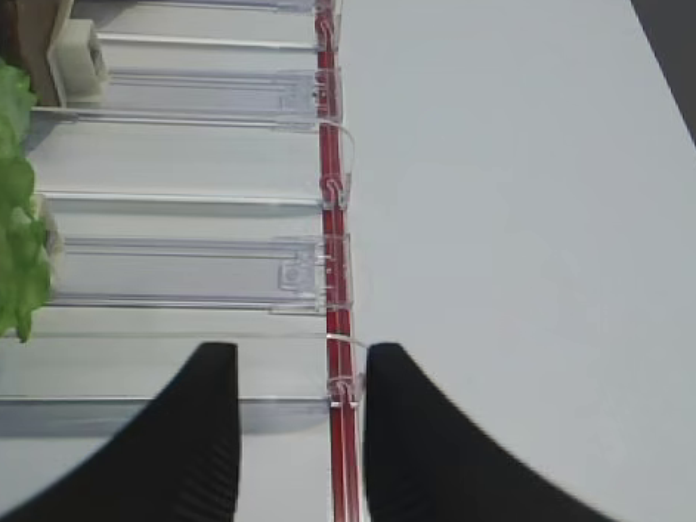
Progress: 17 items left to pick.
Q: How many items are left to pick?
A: There are 17 items left to pick.
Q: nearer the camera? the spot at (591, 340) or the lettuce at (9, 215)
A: lettuce at (9, 215)
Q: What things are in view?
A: Leafy greens, clear plastic pieces, a red strip, gripper fingers
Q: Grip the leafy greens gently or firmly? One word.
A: Gently
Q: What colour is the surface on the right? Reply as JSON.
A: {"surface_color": "light grey"}
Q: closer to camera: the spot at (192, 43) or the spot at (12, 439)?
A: spot at (12, 439)
